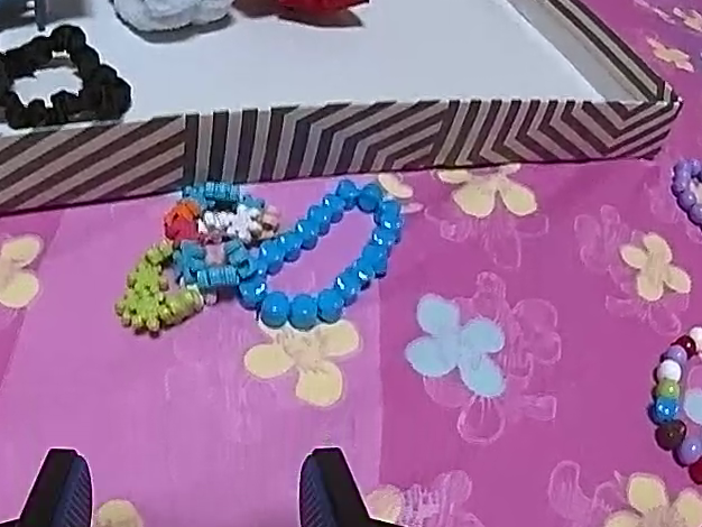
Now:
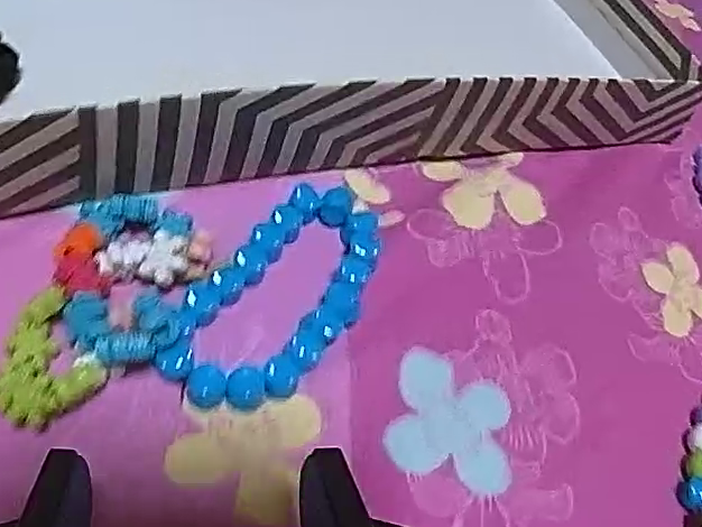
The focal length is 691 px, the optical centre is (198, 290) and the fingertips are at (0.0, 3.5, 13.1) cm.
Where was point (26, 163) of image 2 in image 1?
[146, 154]
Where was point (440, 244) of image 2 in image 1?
[450, 226]
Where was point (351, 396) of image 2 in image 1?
[381, 324]
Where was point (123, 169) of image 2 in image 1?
[215, 160]
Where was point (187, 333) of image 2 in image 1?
[261, 274]
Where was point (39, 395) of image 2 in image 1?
[156, 307]
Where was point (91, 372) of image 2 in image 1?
[193, 295]
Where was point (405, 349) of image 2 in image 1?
[422, 294]
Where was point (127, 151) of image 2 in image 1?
[218, 147]
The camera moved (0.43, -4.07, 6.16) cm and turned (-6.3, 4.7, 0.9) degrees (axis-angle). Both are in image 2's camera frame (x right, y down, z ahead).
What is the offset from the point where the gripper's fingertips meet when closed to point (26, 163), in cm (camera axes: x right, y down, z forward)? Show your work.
Same point in image 1: (146, 154)
Lens distortion: small
With the camera's turn undone = (146, 154) rotated by (6.3, -4.7, -0.9) degrees = (83, 73)
Shift in y = 73 - 163 = -90 px
Pixels from centre = 73 - 290 = -217 px
Depth = (focal length * move down - pixels from centre * move ahead) / shift = (691 * (-4.07) - (-217) * 6.16) / (-90) = (-2812.37 - (-1336.72)) / (-90) = -1475.65 / (-90) = 16.4 cm
Right of the camera: about -4.2 cm
Down from the camera: about -3.1 cm
Offset = (right, down, depth) - fingertips = (-4.2, -3.1, 16.4) - (0.0, 3.5, 13.1) = (-4.2, -6.6, 3.3) cm
Would closing now pinch that exact spot? no
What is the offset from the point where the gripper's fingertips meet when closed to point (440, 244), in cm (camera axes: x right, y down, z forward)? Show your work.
Same point in image 1: (450, 226)
Lens distortion: small
With the camera's turn undone = (450, 226) rotated by (6.3, -4.7, -0.9) degrees = (389, 147)
Shift in y = 147 - 244 = -97 px
Pixels from centre = 147 - 290 = -143 px
Depth = (focal length * move down - pixels from centre * move ahead) / shift = (691 * (-4.07) - (-143) * 6.16) / (-97) = (-2812.37 - (-880.88)) / (-97) = -1931.49 / (-97) = 19.9 cm
Right of the camera: about 7.3 cm
Down from the camera: about -1.4 cm
Offset = (right, down, depth) - fingertips = (7.3, -1.4, 19.9) - (0.0, 3.5, 13.1) = (7.3, -4.9, 6.8) cm
Would closing now pinch that exact spot? no
